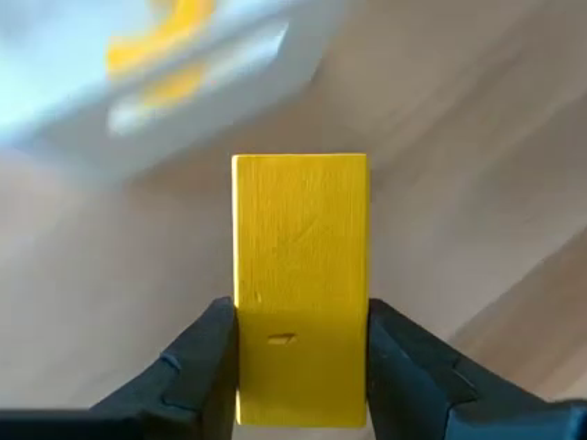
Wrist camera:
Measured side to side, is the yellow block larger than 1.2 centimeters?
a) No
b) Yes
b
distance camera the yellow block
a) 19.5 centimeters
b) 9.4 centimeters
b
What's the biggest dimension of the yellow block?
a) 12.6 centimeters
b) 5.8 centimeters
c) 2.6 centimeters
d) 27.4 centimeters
b
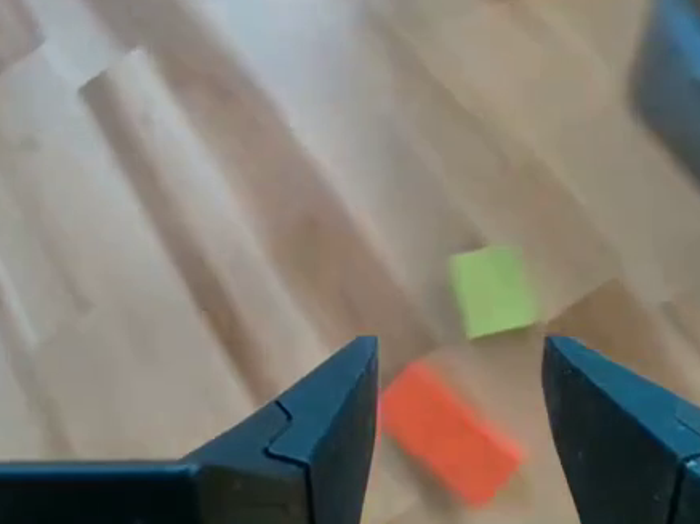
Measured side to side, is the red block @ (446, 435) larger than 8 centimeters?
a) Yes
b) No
b
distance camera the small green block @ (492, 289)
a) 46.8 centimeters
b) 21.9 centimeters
b
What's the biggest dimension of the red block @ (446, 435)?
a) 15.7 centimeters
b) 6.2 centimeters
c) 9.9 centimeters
b
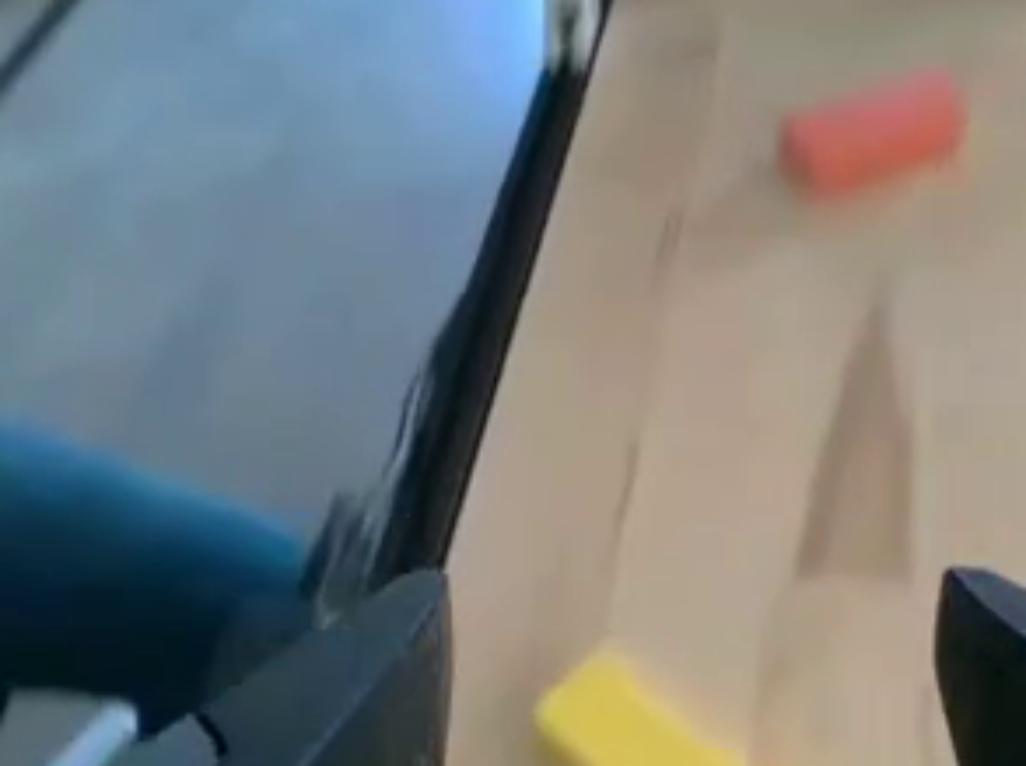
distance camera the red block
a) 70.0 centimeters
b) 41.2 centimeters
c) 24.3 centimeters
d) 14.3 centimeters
b
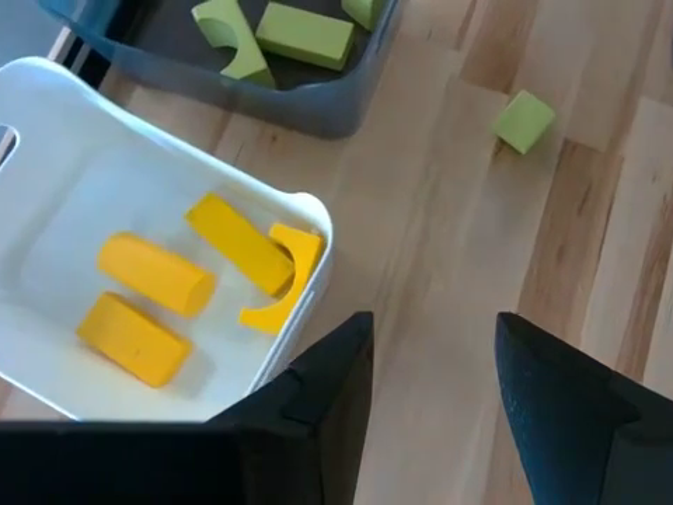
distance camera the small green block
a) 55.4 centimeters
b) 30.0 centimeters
b
